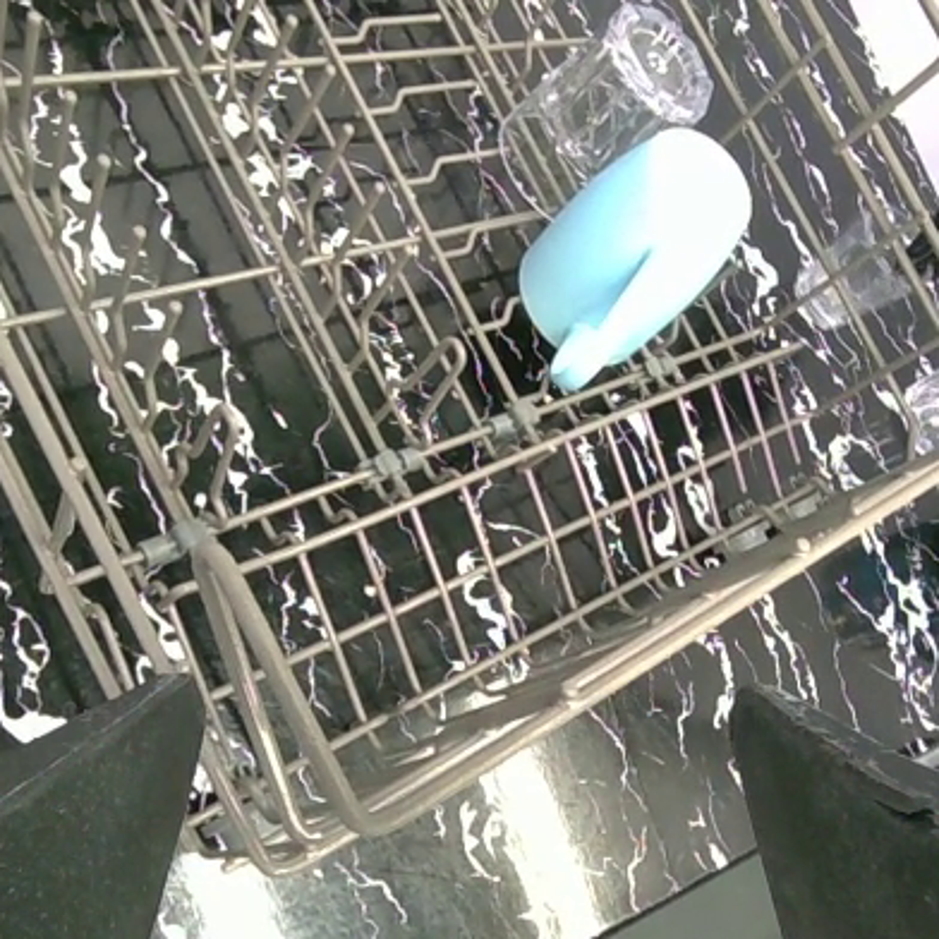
In the photo, is the rack at (204, 252) right or left of the light blue mug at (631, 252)? left
Is the light blue mug too big across to fit between gripper fingers set to 200 millimeters? nope
